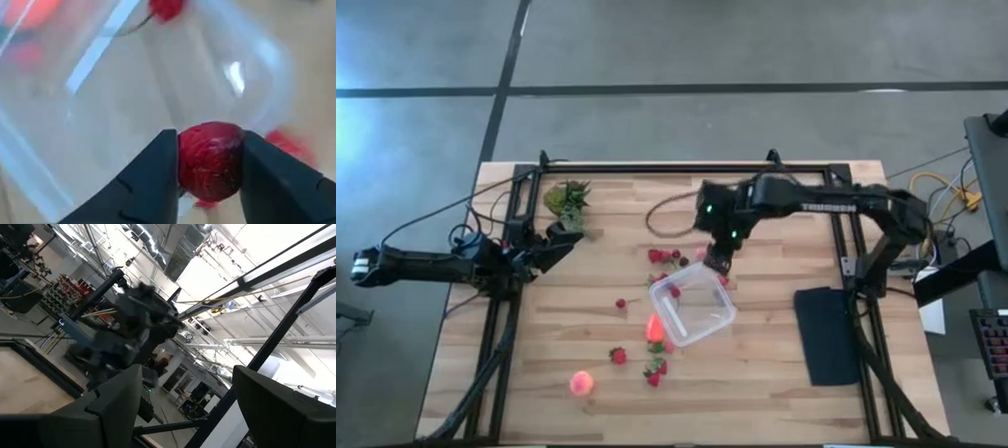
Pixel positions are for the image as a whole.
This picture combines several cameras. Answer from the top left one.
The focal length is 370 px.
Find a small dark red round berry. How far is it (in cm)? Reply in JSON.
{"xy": [211, 159], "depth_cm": 9.1}
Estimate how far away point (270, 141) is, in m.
0.239
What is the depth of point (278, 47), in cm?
23.6
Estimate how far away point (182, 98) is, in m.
0.263
